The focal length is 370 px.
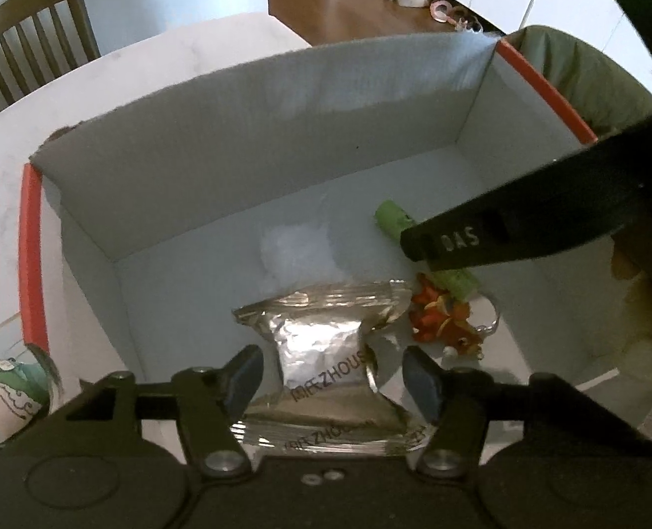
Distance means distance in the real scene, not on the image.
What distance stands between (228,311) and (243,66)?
12.6 centimetres

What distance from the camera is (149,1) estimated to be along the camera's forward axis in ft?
2.354

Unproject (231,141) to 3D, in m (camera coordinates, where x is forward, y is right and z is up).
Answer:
(0.171, -0.047, 0.061)

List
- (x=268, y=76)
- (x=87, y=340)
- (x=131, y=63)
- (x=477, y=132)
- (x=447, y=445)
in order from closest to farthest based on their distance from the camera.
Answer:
1. (x=447, y=445)
2. (x=87, y=340)
3. (x=268, y=76)
4. (x=477, y=132)
5. (x=131, y=63)

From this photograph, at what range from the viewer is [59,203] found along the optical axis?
0.427 ft

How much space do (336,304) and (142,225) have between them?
4.69 inches

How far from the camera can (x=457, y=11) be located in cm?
153.1

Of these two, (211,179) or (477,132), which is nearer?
(211,179)

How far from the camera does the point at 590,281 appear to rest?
0.175 m

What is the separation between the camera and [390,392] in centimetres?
18.3

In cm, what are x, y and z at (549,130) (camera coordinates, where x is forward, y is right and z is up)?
(16.6, 12.3, 7.5)

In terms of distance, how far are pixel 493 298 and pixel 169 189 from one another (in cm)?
19.6

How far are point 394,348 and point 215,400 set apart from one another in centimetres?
12.8

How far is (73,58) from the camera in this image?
64.5 centimetres

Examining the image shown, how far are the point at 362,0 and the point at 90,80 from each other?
1.995m

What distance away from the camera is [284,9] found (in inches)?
63.73

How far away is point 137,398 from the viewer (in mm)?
82

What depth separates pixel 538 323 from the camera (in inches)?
7.94

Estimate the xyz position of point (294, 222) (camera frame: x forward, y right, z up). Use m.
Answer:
(0.219, -0.019, 0.025)

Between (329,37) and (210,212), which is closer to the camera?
(210,212)

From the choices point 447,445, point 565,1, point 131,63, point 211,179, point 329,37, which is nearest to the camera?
point 447,445

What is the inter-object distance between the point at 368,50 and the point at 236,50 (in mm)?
213

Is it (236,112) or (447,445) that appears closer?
(447,445)
